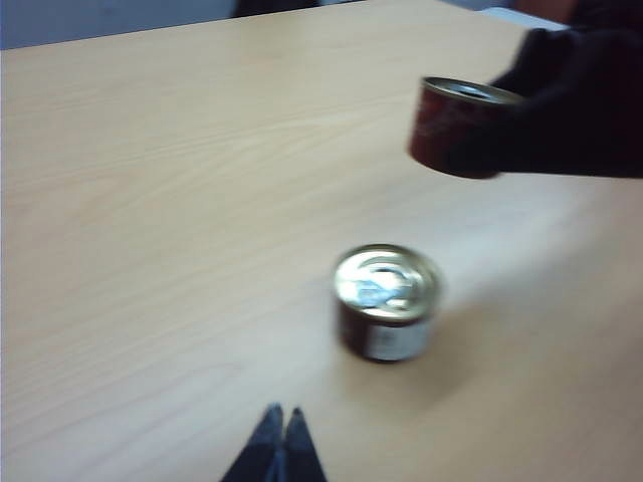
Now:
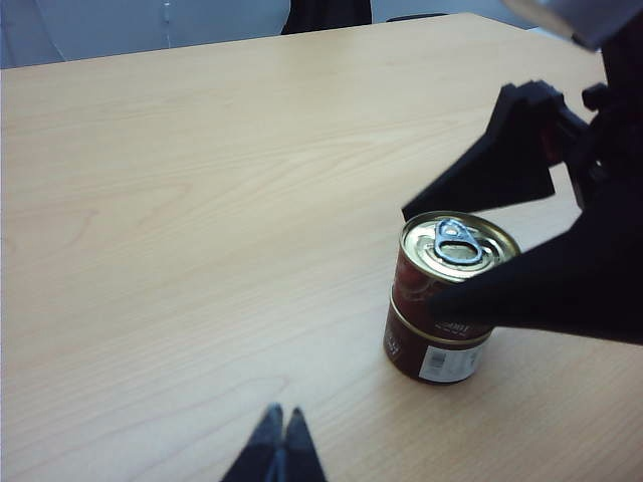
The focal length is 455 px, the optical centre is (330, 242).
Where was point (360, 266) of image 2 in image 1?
[311, 250]
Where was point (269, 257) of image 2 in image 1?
[218, 245]
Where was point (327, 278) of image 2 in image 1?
[277, 264]
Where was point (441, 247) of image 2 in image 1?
moved
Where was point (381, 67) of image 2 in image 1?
[330, 50]
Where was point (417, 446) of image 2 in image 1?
[368, 423]
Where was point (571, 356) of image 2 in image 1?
[515, 327]
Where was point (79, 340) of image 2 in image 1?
[16, 341]
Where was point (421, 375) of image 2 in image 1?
[371, 353]
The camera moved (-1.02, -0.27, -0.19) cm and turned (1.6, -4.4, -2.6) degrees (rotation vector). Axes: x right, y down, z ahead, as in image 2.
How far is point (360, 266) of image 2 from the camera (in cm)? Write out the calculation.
In image 1: (311, 250)
Lens distortion: small
Without the rotation = (311, 250) rotated by (-1.6, 4.4, 2.6) degrees = (345, 263)
Disparity in x = 345 − 360 = -15 px
Pixels from centre = 345 − 330 = 15 px
Depth = (focal length × move right − pixels from centre × move ahead) / disparity = (455 × (-1.02) − 15 × (-0.19)) / (-15) = (-464.1 − (-2.85)) / (-15) = -461.25 / (-15) = 30.8 cm
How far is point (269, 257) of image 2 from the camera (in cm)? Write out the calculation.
In image 1: (218, 245)
Lens distortion: small
Without the rotation = (218, 245) rotated by (-1.6, 4.4, 2.6) degrees = (254, 253)
Disparity in x = 254 − 269 = -15 px
Pixels from centre = 254 − 330 = -76 px
Depth = (focal length × move right − pixels from centre × move ahead) / disparity = (455 × (-1.02) − (-76) × (-0.19)) / (-15) = (-464.1 − 14.44) / (-15) = -478.54 / (-15) = 31.9 cm
